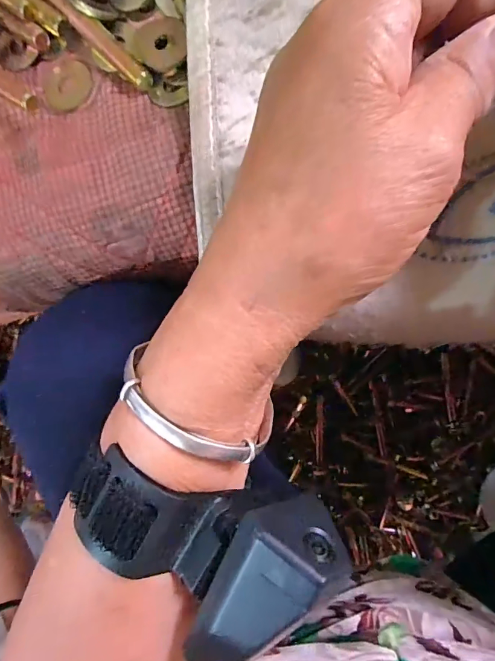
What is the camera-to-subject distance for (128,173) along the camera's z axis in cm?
18.8

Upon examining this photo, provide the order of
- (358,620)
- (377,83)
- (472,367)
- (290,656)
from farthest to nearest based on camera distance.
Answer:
(472,367), (358,620), (290,656), (377,83)

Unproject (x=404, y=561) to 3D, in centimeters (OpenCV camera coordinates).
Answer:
(13.6, 19.9, 35.1)

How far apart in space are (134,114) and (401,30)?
0.13 meters

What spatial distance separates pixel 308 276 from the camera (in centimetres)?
10.5

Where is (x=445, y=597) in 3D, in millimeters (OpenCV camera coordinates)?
(134, 180, 274)

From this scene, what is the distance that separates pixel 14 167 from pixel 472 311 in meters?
0.23

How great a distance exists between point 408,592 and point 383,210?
0.28m

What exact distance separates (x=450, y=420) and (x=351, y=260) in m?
0.54

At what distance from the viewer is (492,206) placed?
16.2cm

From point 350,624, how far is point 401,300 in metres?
0.20

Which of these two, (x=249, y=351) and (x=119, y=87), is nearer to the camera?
(x=249, y=351)

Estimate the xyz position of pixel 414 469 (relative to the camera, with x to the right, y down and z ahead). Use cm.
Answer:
(23.3, 19.4, 56.7)

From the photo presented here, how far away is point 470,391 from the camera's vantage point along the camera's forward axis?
55.9 cm

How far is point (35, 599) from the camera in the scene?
0.552ft

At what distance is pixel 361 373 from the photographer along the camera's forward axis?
0.59 m

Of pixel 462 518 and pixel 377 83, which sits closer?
pixel 377 83

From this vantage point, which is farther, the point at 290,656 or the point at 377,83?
the point at 290,656

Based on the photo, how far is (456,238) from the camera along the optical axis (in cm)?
16.6

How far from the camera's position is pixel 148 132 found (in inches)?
7.40

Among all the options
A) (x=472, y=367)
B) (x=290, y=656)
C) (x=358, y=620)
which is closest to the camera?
(x=290, y=656)

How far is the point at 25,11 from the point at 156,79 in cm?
6.7

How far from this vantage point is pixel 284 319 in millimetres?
112
